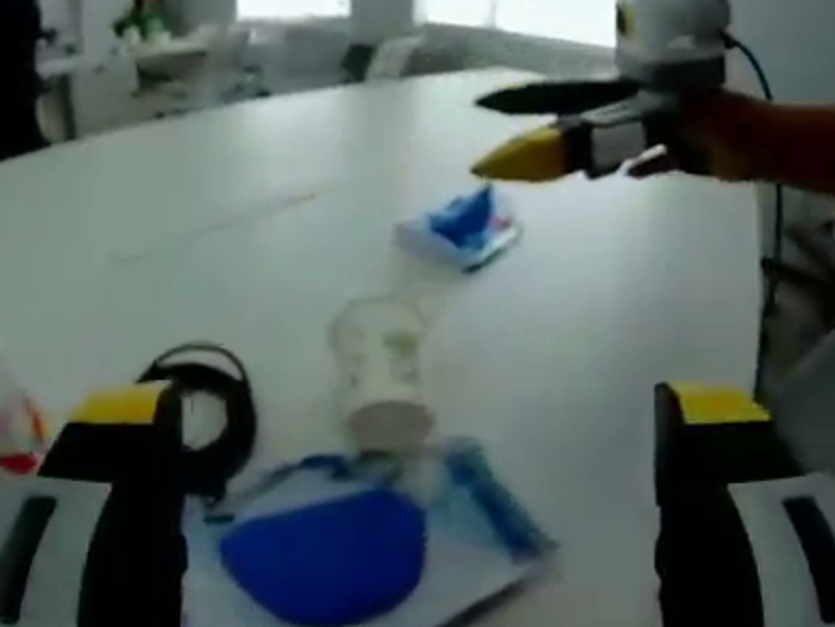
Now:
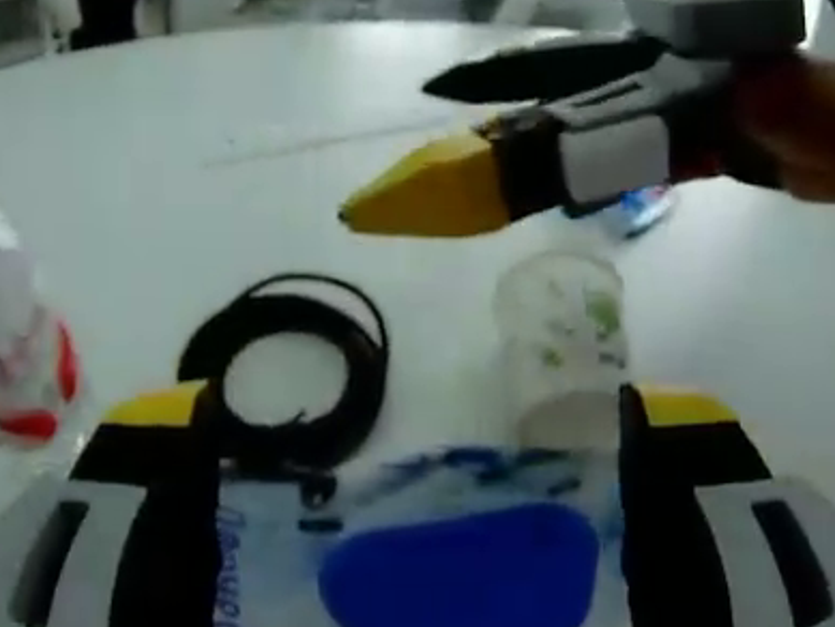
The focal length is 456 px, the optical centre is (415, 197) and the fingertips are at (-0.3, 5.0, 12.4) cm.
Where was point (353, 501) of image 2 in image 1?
[239, 499]
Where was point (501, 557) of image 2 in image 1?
[347, 529]
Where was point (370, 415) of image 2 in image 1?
[248, 441]
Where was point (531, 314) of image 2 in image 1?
[346, 352]
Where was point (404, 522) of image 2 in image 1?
[279, 511]
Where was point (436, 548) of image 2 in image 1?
[300, 526]
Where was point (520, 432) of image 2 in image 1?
[356, 440]
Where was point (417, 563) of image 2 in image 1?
[287, 537]
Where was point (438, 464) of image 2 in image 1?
[299, 468]
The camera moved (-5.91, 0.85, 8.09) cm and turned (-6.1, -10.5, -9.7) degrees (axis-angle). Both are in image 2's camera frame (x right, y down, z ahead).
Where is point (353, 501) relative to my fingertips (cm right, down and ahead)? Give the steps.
In image 1: (239, 499)
Lens distortion: too large to triangulate
Depth ≈ 15.5 cm
Right of the camera ≈ -2.5 cm
Down from the camera ≈ 12.4 cm
Offset = (right, down, depth) − fingertips = (-2.5, 12.4, 15.5) − (-0.3, 5.0, 12.4) = (-2.2, 7.4, 3.1) cm
Is that point where the fingertips would close? no
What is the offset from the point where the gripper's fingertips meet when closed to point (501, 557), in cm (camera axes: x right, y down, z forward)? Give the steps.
In image 1: (347, 529)
Lens distortion: too large to triangulate
Depth ≈ 13.4 cm
Right of the camera ≈ 3.3 cm
Down from the camera ≈ 14.0 cm
Offset = (right, down, depth) − fingertips = (3.3, 14.0, 13.4) − (-0.3, 5.0, 12.4) = (3.6, 9.0, 1.0) cm
Is that point where the fingertips would close? no
